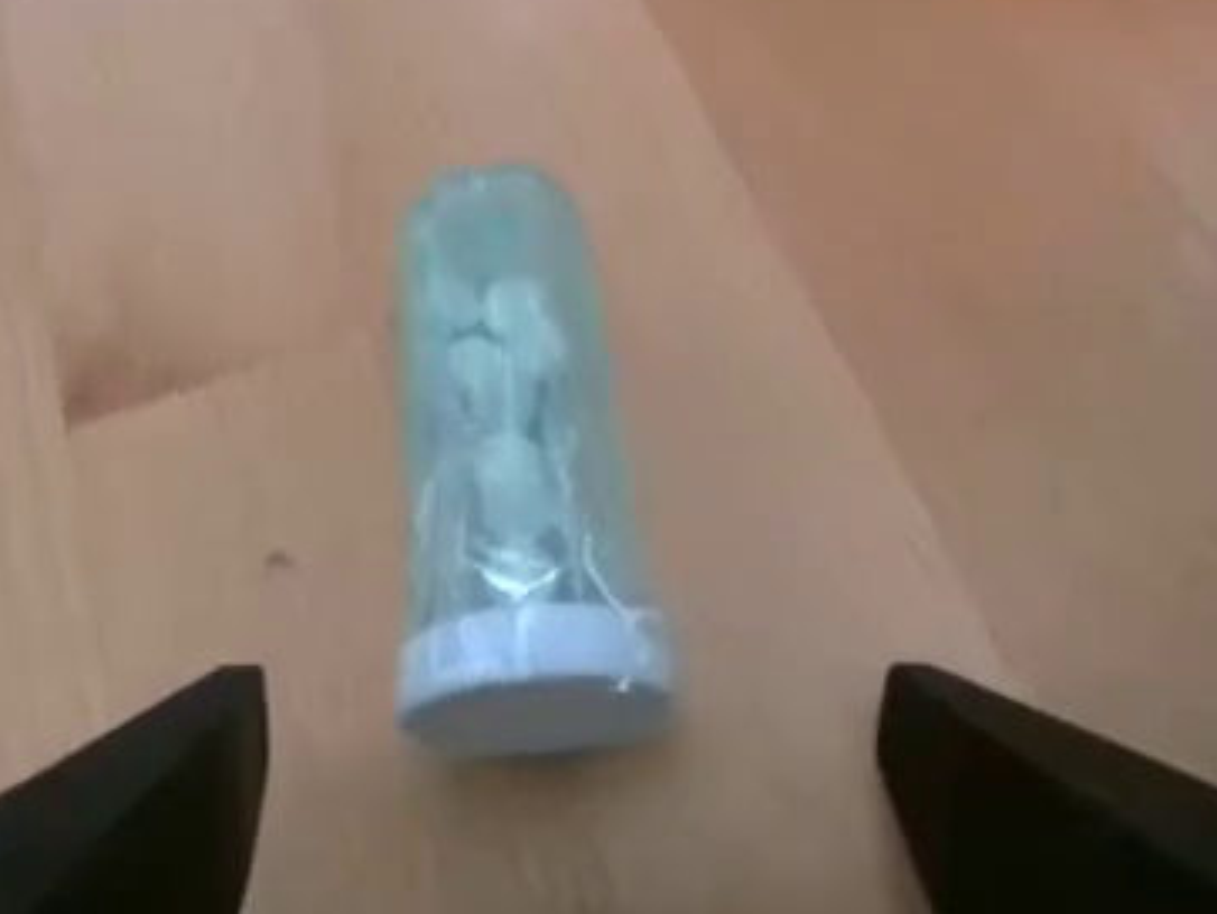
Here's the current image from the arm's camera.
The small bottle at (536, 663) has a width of 2 cm.
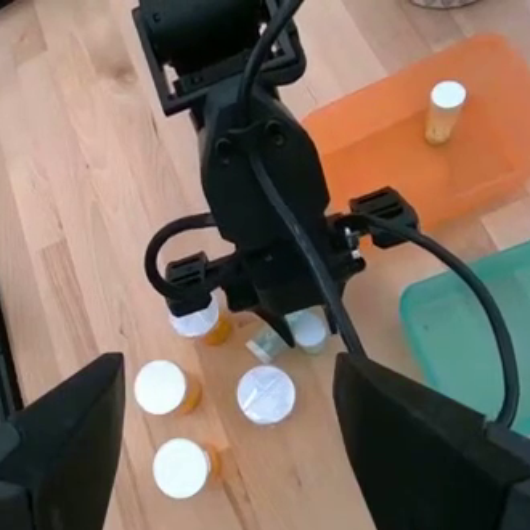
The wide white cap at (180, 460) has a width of 5 cm.
